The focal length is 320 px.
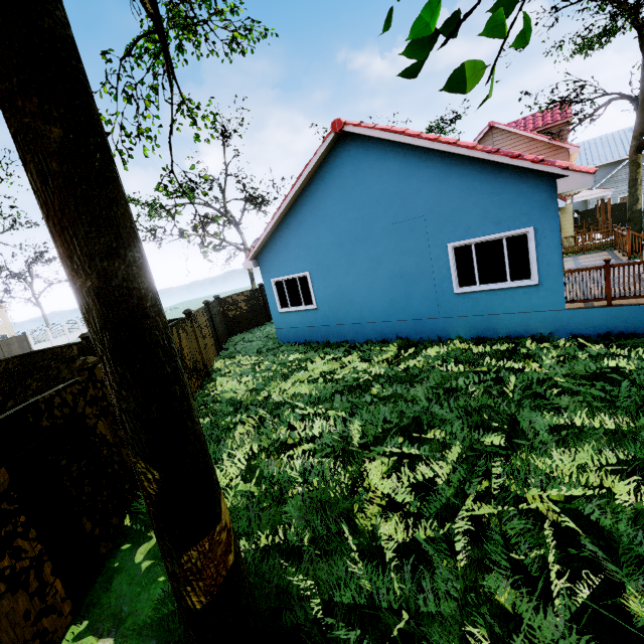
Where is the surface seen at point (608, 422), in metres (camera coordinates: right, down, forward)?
(4.11, 1.44, 4.62)

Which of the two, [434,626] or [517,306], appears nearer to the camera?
[434,626]

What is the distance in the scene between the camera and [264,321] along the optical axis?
20.0m

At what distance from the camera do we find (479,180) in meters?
8.09

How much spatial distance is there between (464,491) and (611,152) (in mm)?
45421

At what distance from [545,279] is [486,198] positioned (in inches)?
97.1

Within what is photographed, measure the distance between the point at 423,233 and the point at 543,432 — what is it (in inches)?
241

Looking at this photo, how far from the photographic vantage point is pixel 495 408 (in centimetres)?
558

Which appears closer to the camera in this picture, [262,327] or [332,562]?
[332,562]

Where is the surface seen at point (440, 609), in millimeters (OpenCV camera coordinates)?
(1000, 2431, 2725)

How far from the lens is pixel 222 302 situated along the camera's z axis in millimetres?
17656

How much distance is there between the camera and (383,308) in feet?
34.9

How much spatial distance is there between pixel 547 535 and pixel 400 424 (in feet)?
8.86

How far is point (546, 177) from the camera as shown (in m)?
7.33

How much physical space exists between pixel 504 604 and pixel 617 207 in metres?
35.8

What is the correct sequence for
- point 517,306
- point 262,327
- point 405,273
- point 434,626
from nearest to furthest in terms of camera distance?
point 434,626 < point 517,306 < point 405,273 < point 262,327

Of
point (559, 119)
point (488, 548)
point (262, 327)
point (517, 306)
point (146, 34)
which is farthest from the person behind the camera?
point (559, 119)

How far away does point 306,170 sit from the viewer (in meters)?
10.5

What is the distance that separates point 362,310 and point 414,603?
8.73 m

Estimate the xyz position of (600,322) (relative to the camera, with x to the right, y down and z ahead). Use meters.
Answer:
(6.50, 0.01, 7.53)

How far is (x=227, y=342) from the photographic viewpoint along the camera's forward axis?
16594 mm

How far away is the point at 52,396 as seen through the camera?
412cm

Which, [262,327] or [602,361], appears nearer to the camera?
[602,361]
